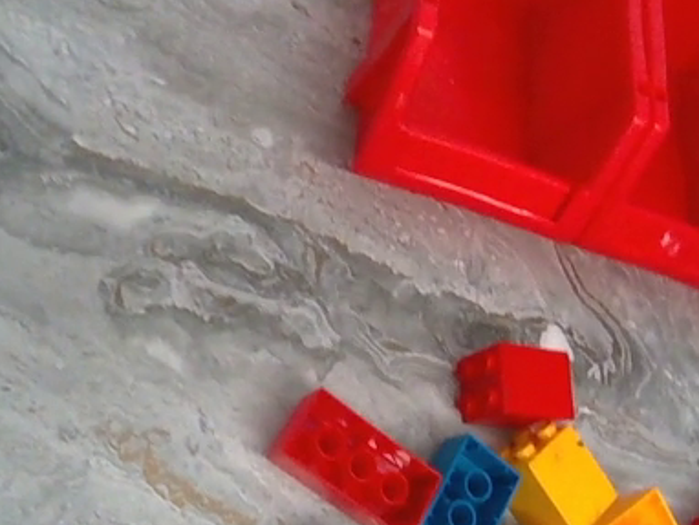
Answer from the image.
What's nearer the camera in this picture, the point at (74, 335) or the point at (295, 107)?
the point at (74, 335)

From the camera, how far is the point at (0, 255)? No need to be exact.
27 cm

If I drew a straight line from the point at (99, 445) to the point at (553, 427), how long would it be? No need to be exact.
19 cm

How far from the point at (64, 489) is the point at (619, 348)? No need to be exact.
29 cm

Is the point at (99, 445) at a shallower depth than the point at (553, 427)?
yes

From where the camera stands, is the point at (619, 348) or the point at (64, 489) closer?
the point at (64, 489)

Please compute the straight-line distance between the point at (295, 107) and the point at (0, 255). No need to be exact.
16 cm

